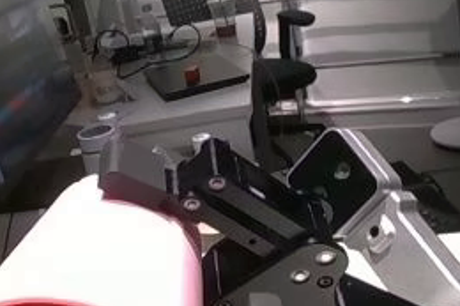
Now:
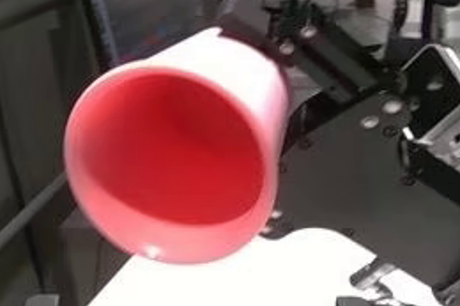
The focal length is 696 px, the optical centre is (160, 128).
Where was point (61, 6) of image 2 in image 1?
out of view
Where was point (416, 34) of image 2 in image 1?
[276, 57]
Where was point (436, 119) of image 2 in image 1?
[348, 213]
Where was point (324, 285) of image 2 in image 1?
out of view
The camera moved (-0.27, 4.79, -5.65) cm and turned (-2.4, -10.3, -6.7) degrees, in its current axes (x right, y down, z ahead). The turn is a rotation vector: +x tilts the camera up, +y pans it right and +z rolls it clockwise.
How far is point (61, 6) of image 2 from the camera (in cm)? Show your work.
In image 1: out of view, so can't triangulate
Estimated depth ≈ 135.9 cm
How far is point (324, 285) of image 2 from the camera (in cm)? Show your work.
In image 1: out of view, so can't triangulate
Estimated depth ≈ 65.2 cm
